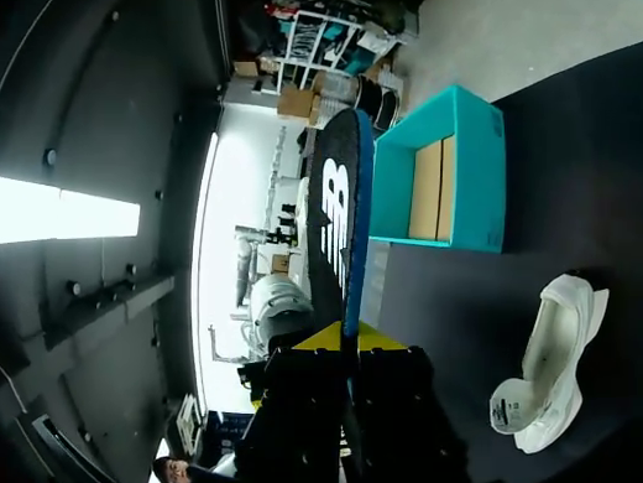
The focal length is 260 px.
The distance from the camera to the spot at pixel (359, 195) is 94 mm.
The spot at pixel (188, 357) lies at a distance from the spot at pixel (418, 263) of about 5481 mm.
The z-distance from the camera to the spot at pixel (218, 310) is 4639 mm.
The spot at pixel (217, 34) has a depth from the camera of 2949 mm.
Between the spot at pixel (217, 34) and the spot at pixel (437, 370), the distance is 4799 mm.
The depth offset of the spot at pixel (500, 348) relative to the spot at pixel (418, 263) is -321 mm.
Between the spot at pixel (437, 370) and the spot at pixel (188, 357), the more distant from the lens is the spot at pixel (188, 357).
